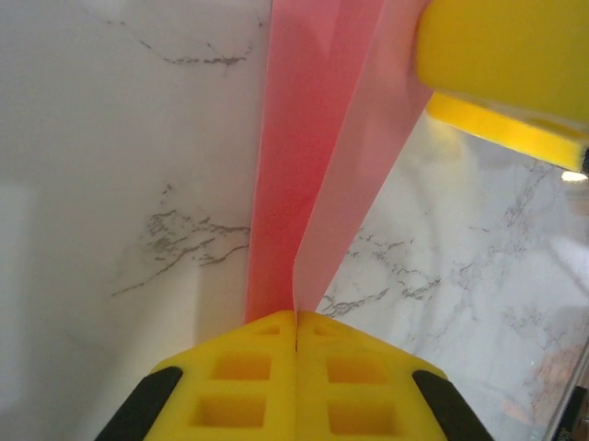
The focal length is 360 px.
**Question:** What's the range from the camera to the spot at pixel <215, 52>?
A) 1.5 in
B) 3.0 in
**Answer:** B

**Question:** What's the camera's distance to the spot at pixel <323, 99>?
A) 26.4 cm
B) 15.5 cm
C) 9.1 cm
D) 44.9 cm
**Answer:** C

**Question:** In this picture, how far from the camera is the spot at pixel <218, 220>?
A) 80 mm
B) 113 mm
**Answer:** A

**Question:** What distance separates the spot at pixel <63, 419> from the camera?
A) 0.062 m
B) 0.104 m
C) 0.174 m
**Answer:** A

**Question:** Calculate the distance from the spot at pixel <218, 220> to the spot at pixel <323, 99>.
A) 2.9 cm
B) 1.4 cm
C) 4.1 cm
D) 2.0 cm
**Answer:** C

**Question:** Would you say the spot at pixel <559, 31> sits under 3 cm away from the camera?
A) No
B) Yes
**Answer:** A

